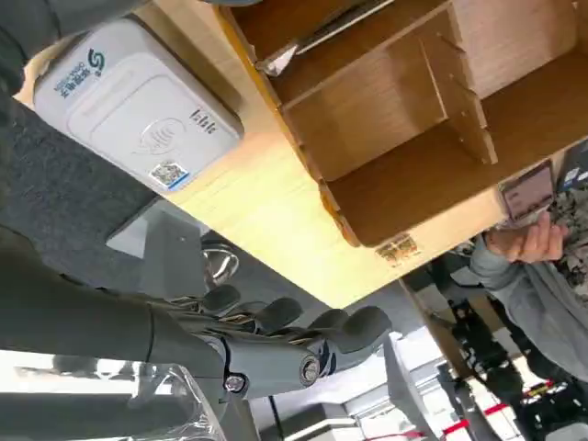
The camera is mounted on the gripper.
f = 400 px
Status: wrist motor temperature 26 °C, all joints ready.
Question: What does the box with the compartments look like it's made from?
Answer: Wood

Question: Which sits in front relative to the camera, the surface at (440, 385) or the surface at (375, 92)?
Answer: The surface at (375, 92)

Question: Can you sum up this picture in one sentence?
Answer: A dark robotic hand reaches in beside a table holding a wooden compartment box and a white card reader, while a person holds a phone-like device at the right.

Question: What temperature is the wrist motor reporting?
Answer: 26 °C

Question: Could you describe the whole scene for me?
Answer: The view is tilted, showing a light wood tabletop with an open, divided brown box and a white device with a contactless symbol and a QR code. Dark grey robotic fingers stretch across the lower part of the view. On the right, a person's hand holds a flat device, and a bright indoor area is visible in the background.

